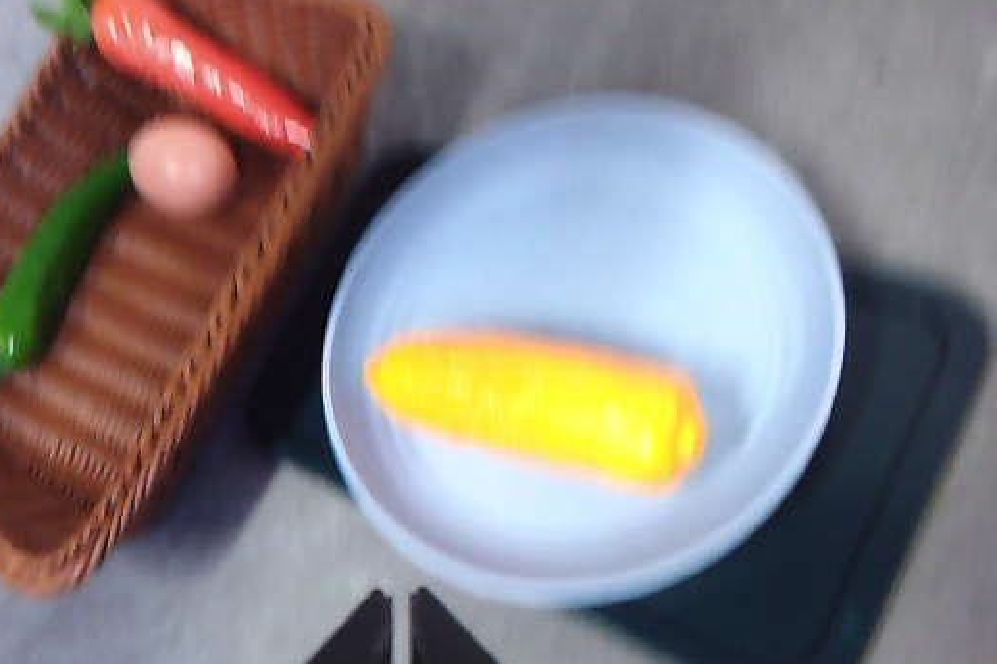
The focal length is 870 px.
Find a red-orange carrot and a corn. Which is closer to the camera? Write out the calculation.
Red-orange carrot: at (201, 66), depth: about 42.7 cm
Corn: at (536, 401), depth: about 31.3 cm
Comparison: 31.3 < 42.7
Answer: corn
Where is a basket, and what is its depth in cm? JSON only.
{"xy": [151, 332], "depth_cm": 43.6}
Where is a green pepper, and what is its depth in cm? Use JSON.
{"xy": [49, 266], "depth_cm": 44.1}
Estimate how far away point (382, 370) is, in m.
0.350
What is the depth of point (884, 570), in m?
0.293
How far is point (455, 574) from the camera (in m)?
0.323
